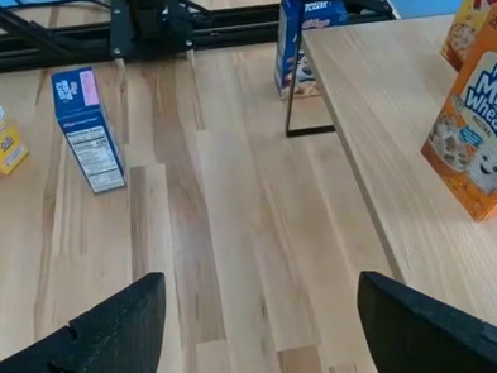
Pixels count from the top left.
Input: Which side edge, left or right, would the blue cereal box seen at (325, 14) leave the frame through if it took the shortest horizontal path out? Answer in JSON.
Output: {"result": "right"}
Input: If I poke the blue cereal box seen at (325, 14) on its right side, will it slide toward the centre of the photo? Answer in JSON.
Output: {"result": "yes"}
